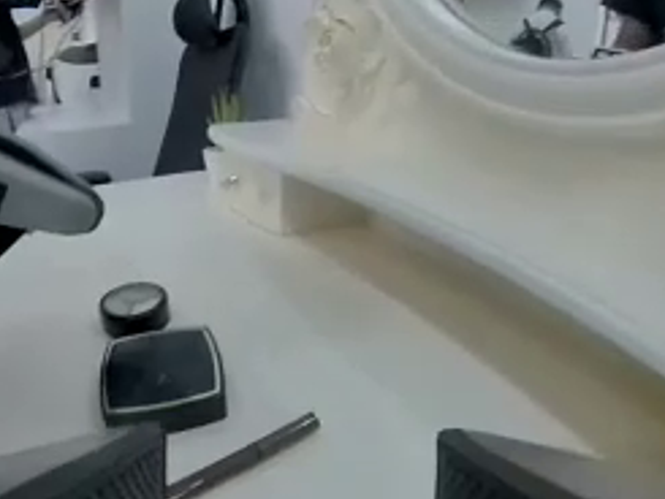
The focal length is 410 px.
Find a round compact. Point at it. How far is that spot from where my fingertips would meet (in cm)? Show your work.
Where the fingertips would meet: pixel (281, 425), depth ≈ 10.7 cm
Round compact: pixel (137, 307), depth ≈ 26.8 cm
Forward = object depth - fingertip depth = 26.8 - 10.7 = 16.1 cm
Right of the fingertips ≈ -11.0 cm
Down from the fingertips ≈ -0.1 cm
Distance = √(forward² + right² + down²) = √(16.1² + (-11.0)² + (-0.1)²) = 19.5 cm
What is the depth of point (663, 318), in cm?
13.7
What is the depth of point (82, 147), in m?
1.17
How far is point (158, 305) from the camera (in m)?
0.27
